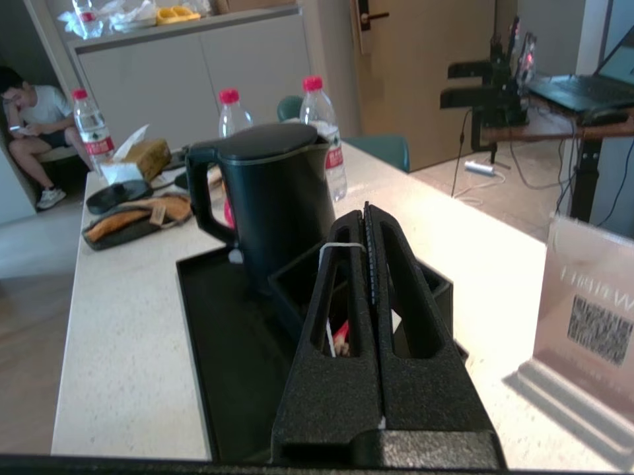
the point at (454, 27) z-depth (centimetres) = 252
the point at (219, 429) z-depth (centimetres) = 39
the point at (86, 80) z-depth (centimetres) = 182
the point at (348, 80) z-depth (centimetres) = 249
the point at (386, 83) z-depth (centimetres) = 256
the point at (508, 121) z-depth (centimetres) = 110
